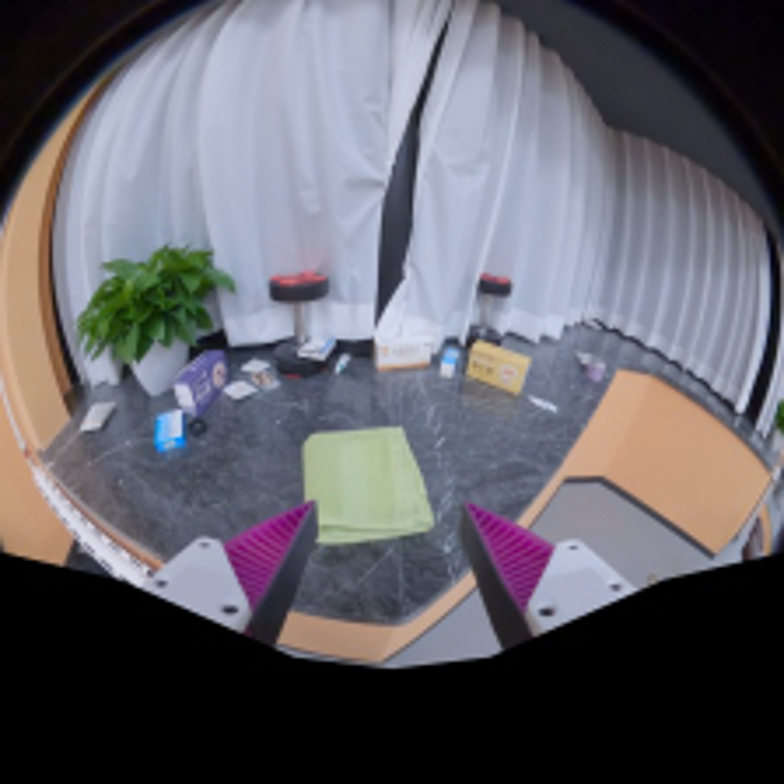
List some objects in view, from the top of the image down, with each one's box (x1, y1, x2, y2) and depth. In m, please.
1. red and black stool: [270, 273, 329, 378], 0.707 m
2. red and black stool: [466, 273, 511, 346], 0.949 m
3. white cardboard box: [374, 336, 434, 371], 0.883 m
4. yellow box: [466, 340, 532, 396], 0.842 m
5. purple box: [175, 350, 228, 416], 0.635 m
6. white card: [224, 382, 259, 399], 0.736 m
7. blue packet: [154, 410, 186, 452], 0.544 m
8. green cloth: [304, 427, 434, 542], 0.490 m

